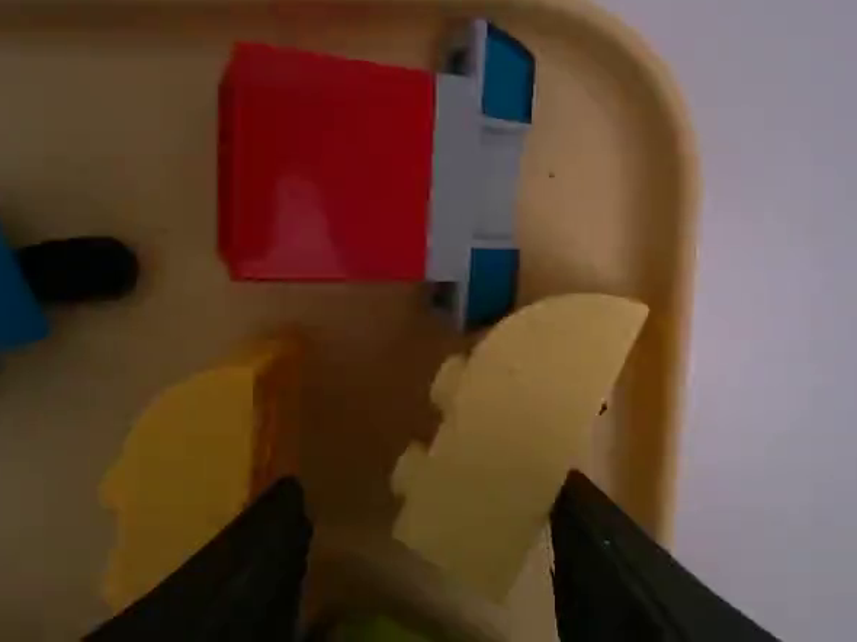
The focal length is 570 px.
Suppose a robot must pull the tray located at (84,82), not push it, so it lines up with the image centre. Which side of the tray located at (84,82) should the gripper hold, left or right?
Right
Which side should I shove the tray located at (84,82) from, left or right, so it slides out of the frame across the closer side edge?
Right
